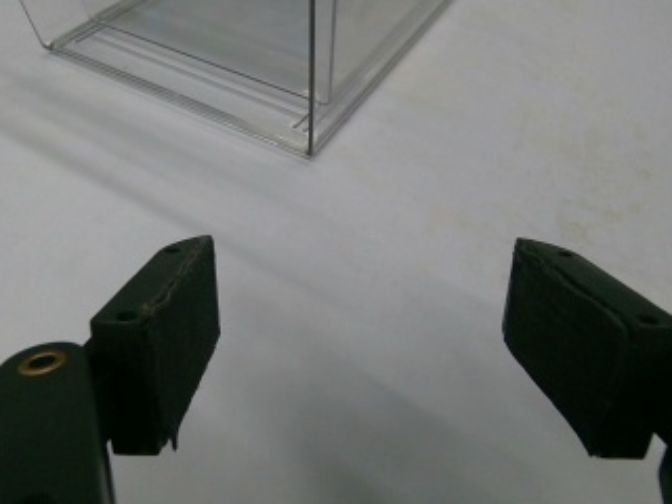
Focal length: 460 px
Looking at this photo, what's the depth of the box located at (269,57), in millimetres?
232
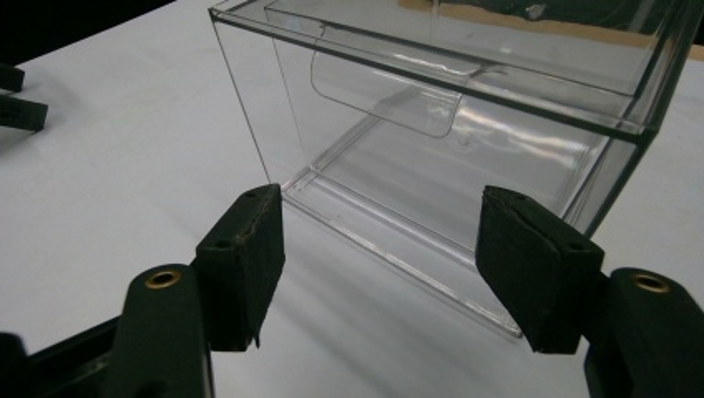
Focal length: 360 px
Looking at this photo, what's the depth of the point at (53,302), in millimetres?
193
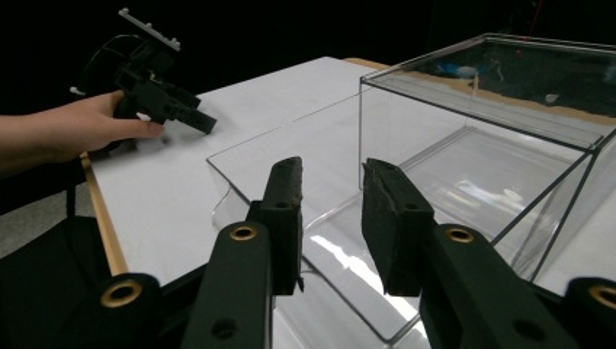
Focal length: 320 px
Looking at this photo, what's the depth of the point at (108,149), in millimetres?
426
